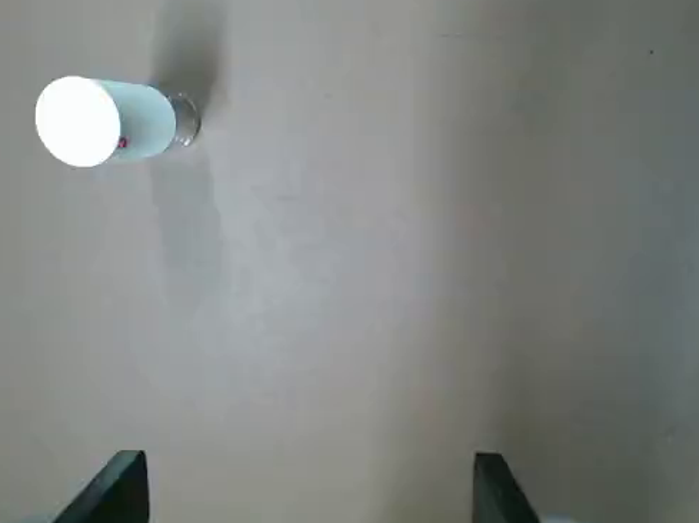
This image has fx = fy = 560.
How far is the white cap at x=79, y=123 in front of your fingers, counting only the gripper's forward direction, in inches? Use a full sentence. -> The forward offset of the white cap at x=79, y=123 from the gripper's fingertips along the tool axis is 9.2 inches.
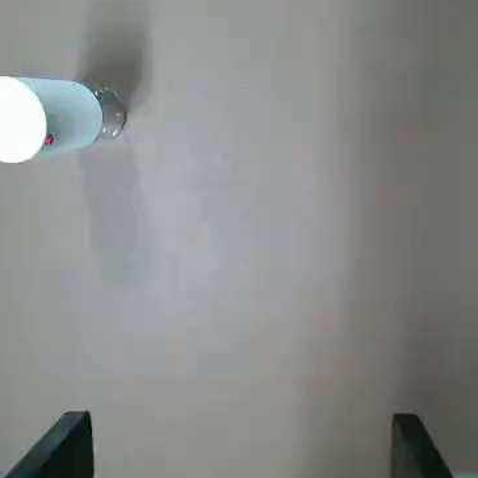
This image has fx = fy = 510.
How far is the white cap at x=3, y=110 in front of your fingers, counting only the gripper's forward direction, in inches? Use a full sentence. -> The forward offset of the white cap at x=3, y=110 from the gripper's fingertips along the tool axis is 8.4 inches.
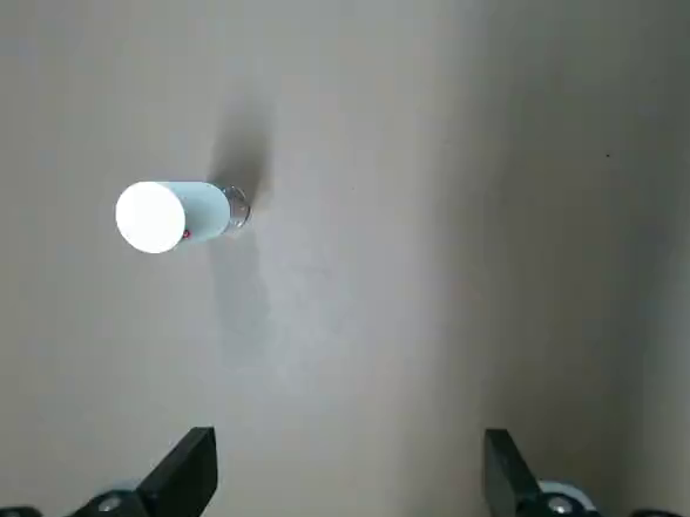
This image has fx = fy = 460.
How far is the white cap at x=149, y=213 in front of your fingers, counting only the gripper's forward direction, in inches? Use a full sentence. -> The forward offset of the white cap at x=149, y=213 from the gripper's fingertips along the tool axis is 9.2 inches.
